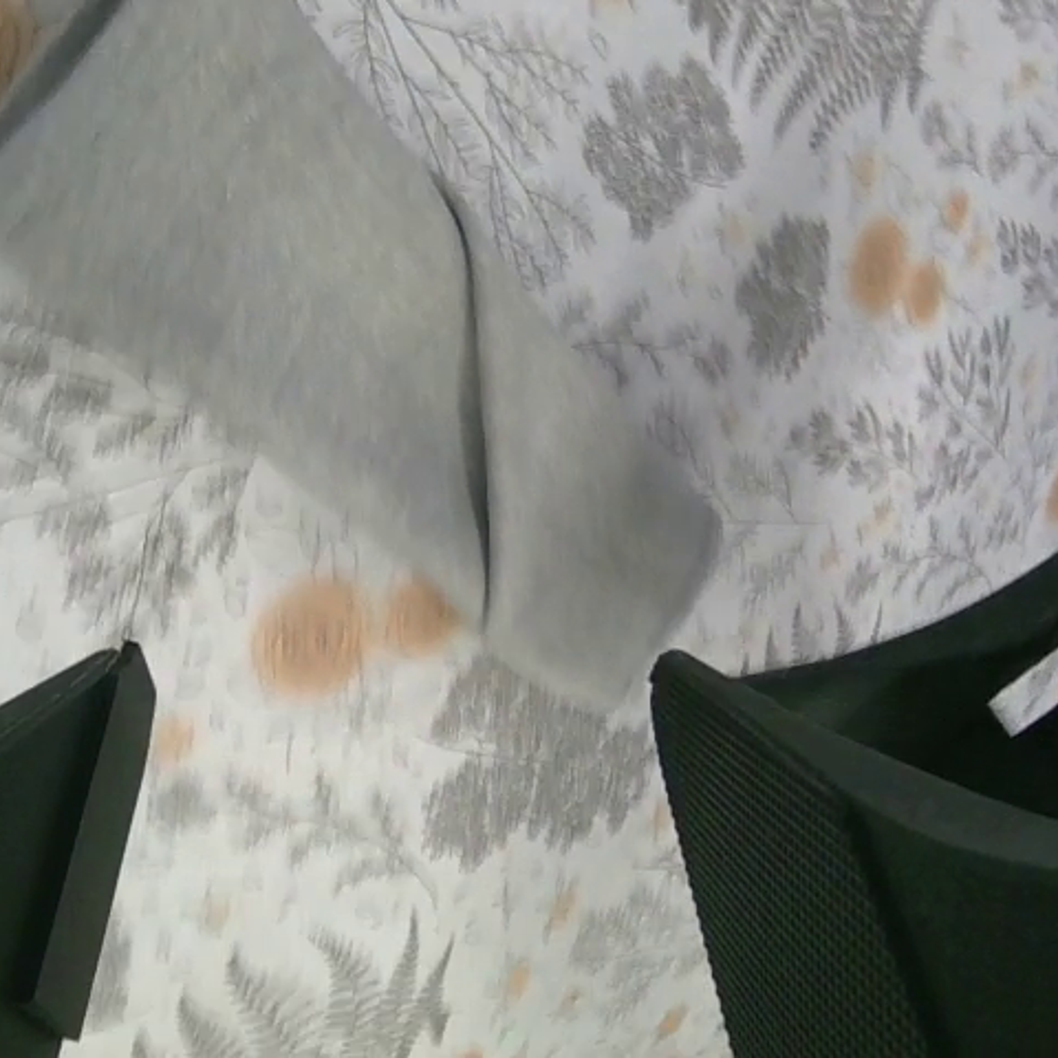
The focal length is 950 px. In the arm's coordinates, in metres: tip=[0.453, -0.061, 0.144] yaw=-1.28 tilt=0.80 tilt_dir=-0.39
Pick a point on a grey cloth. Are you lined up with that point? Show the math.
Grey cloth: at (219, 219)
Where the gripper would land, going straight down: (139, 499)
Offset right in the picture ~ 0.019 m
Offset up in the picture ~ 0.071 m
Picture right, in the arm's axes = (cos(yaw), sin(yaw)) = (cos(-1.28), sin(-1.28)) = (0.287, -0.958)
Picture up, in the arm's axes = (-sin(yaw), cos(yaw)) = (0.958, 0.287)
Move = offset right * picture right + offset up * picture up = 0.019 * (0.287, -0.958) + 0.071 * (0.958, 0.287) = (0.073, 0.002) m
Target = tip + move = (0.453, -0.061) + (0.073, 0.002) = (0.526, -0.059) m
Length of the move = sqrt(0.073**2 + 0.002**2) = 0.073 m
Lined up (within 0.02 m)? 0.073 >= 0.02, so no
